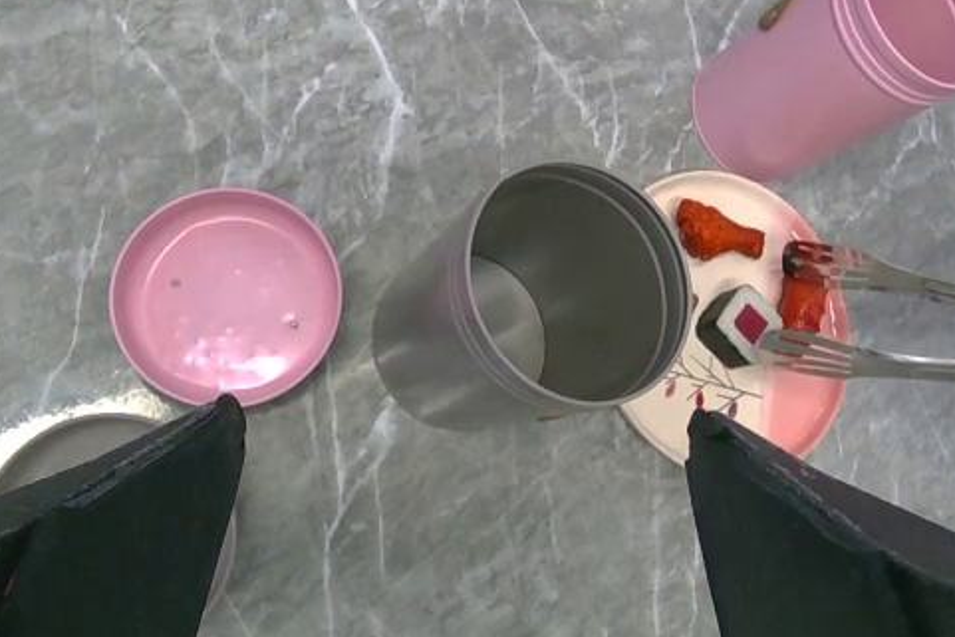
Query: From the wrist camera view, how far is the steel lunch box tin at (546, 296) from the fingertips? Use inches.
Result: 12.2
Query: What is the projected distance from the fingertips to the pink lid along the approach direction? Use inches.
Result: 7.5
Query: Is the pink lid positioned to the left or right of the gripper in this frame?
Result: left
Query: Sideways move to line up with the open pink tin at (844, 48), please. Use inches. Positive means right.
Result: 8.0
